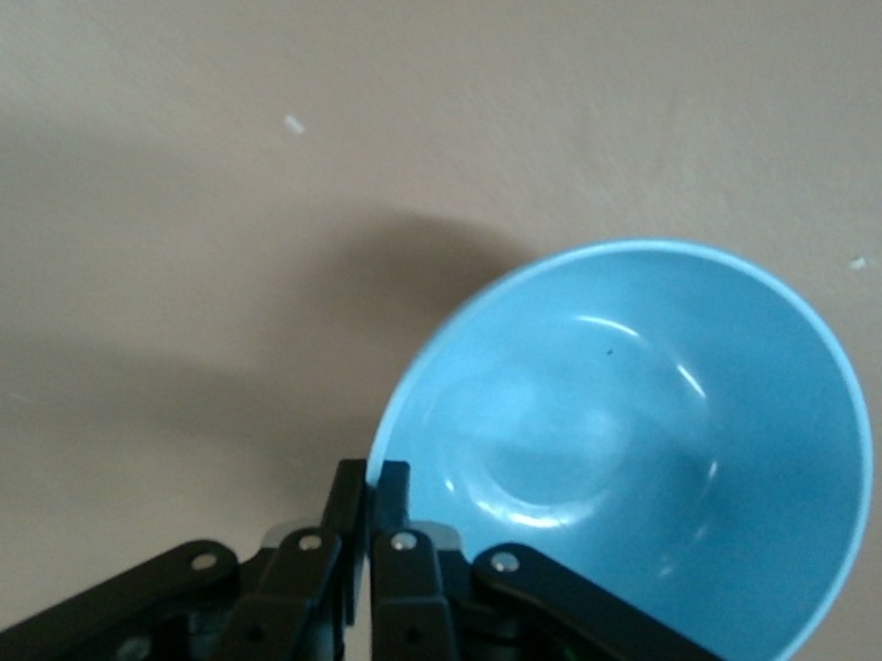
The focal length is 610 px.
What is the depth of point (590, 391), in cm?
19.6
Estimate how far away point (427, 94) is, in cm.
21.2
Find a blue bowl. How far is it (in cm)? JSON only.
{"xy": [641, 410], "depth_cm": 19.7}
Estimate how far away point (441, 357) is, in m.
0.181
